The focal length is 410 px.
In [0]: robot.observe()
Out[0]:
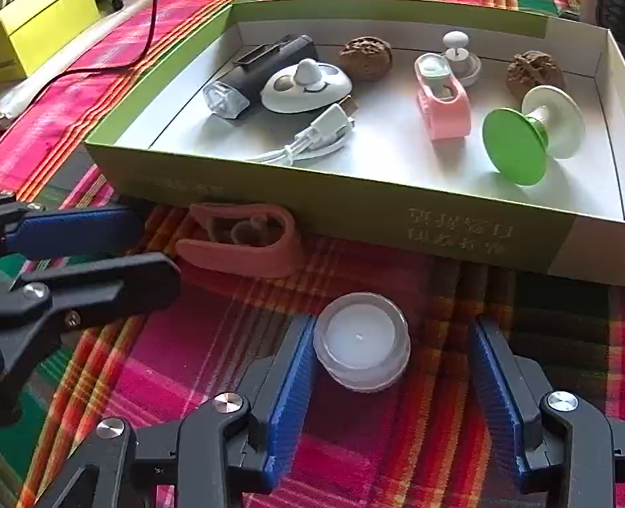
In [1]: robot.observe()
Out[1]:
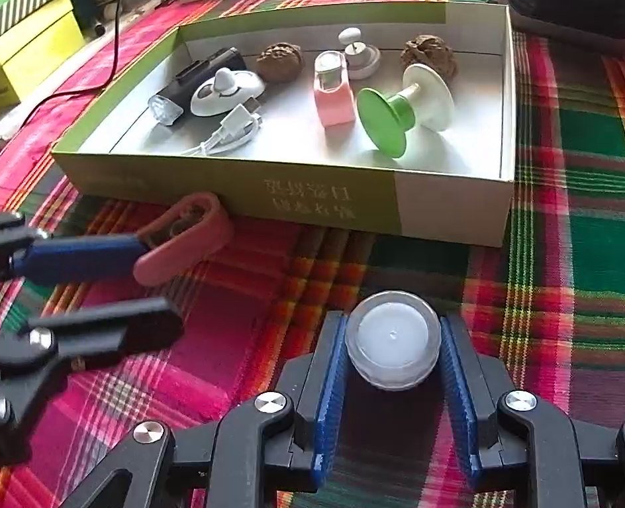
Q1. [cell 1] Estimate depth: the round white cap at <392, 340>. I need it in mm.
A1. 111 mm

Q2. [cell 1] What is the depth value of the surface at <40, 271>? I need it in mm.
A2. 136 mm

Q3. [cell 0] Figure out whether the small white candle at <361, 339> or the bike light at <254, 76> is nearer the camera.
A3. the small white candle

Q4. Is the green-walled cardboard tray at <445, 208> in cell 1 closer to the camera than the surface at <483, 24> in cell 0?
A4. yes

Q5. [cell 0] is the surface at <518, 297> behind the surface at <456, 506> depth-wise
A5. yes

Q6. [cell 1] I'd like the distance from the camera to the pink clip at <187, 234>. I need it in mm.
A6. 155 mm

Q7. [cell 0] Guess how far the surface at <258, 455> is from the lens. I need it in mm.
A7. 73 mm

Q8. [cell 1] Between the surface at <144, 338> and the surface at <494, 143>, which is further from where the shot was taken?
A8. the surface at <494, 143>

